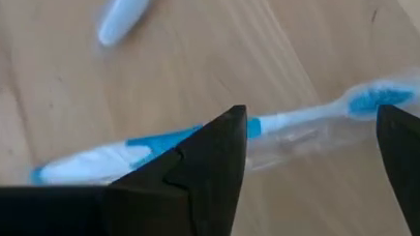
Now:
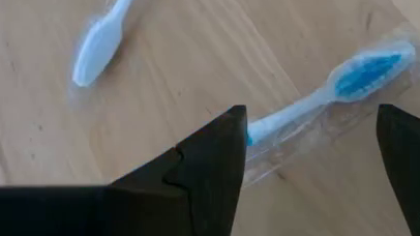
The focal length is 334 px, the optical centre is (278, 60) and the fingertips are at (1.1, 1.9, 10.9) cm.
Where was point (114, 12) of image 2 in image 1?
out of view
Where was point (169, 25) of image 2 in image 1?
out of view
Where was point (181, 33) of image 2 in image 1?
[204, 7]
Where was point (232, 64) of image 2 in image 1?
[249, 43]
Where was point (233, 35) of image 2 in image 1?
[252, 16]
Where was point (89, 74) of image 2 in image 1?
[114, 33]
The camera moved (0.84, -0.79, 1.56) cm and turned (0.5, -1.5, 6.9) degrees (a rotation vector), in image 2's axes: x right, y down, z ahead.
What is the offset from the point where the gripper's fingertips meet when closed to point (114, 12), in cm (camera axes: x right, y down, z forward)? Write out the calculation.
Match in image 1: out of view, so can't triangulate
Estimated depth ≈ 15.0 cm
Right of the camera = (x − centre x) × depth / focal length = (114 − 278) × 15.0 / 334 = -7.4 cm
Down from the camera = (y − centre y) × depth / focal length = (12 − 60) × 15.0 / 334 = -2.2 cm
Offset = (right, down, depth) − fingertips = (-7.4, -2.2, 15.0) − (1.1, 1.9, 10.9) = (-8.5, -4.1, 4.1) cm
Between the fingers? no
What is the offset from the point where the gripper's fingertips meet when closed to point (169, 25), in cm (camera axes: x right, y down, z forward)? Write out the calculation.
Match in image 1: out of view, so can't triangulate
Estimated depth ≈ 15.2 cm
Right of the camera = (x − centre x) × depth / focal length = (169 − 278) × 15.2 / 334 = -5.0 cm
Down from the camera = (y − centre y) × depth / focal length = (25 − 60) × 15.2 / 334 = -1.6 cm
Offset = (right, down, depth) − fingertips = (-5.0, -1.6, 15.2) − (1.1, 1.9, 10.9) = (-6.1, -3.5, 4.3) cm
Between the fingers? no
